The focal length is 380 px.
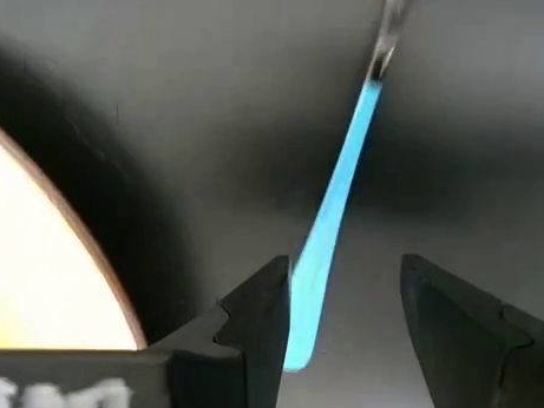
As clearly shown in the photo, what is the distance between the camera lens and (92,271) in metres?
0.135

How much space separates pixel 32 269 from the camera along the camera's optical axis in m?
0.145

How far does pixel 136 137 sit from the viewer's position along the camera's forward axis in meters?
0.141

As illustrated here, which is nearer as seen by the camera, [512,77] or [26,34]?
[512,77]

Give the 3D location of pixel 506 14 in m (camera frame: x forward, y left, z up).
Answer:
(0.108, -0.071, 0.057)

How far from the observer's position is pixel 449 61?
11.5 cm

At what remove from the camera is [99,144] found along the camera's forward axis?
0.472 feet

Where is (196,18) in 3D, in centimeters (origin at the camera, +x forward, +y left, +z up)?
(12.5, 2.4, 6.0)

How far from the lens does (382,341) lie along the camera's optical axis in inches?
5.94

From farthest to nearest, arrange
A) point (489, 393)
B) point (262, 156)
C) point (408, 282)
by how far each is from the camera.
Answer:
point (262, 156)
point (408, 282)
point (489, 393)

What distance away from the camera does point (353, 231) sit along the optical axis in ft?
0.454

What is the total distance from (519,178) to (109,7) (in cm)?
14.8

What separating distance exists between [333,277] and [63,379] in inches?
4.60

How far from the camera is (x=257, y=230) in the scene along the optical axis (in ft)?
0.474

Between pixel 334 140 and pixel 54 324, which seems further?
pixel 54 324

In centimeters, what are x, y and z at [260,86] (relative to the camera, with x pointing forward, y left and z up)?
(12.8, 0.4, 3.9)

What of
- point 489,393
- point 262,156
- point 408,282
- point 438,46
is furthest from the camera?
point 262,156

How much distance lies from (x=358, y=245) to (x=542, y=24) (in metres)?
0.092

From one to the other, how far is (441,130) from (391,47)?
0.032 m

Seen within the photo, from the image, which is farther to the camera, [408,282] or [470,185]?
[470,185]

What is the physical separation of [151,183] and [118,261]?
3.7 cm

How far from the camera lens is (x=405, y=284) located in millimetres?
98
